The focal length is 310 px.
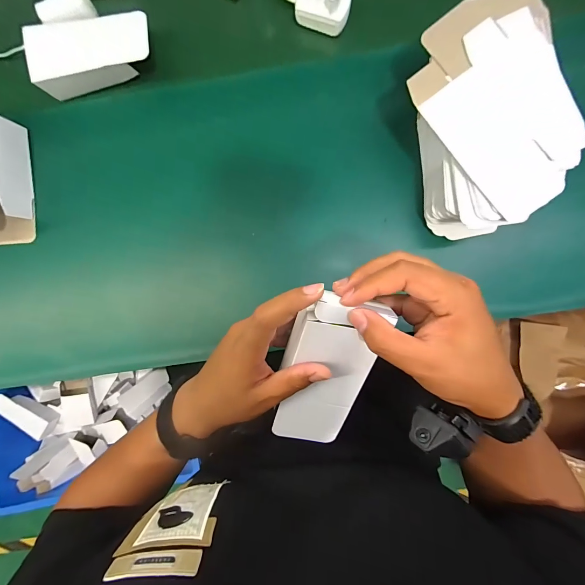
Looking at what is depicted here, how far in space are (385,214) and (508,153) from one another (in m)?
0.14

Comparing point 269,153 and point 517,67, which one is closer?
point 517,67

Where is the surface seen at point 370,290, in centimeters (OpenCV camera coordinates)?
(5.2, -0.2, 20.8)

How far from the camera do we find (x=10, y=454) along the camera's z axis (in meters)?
0.82

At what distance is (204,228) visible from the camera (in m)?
0.43

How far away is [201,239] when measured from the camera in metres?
0.43

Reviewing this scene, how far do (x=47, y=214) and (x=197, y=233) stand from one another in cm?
19.0

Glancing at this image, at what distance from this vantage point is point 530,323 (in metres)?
0.78

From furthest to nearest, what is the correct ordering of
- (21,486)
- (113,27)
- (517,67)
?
1. (21,486)
2. (113,27)
3. (517,67)

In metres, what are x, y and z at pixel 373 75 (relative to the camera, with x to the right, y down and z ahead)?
(0.099, -0.266, 0.381)

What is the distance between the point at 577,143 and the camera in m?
0.29

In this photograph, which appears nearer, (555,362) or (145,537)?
(145,537)

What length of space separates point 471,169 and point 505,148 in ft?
0.12

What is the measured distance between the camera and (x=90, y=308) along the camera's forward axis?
1.310 feet

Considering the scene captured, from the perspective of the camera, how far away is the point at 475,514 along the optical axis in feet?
0.81

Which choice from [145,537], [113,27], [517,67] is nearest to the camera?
[145,537]

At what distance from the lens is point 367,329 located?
211 millimetres

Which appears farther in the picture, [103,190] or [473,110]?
[103,190]

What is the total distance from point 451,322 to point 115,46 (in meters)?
0.45

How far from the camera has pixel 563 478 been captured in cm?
27.9

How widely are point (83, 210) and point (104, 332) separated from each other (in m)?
0.16

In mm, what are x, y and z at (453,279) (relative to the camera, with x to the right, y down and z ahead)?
(104, -8, 200)

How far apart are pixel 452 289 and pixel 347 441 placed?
0.732 feet
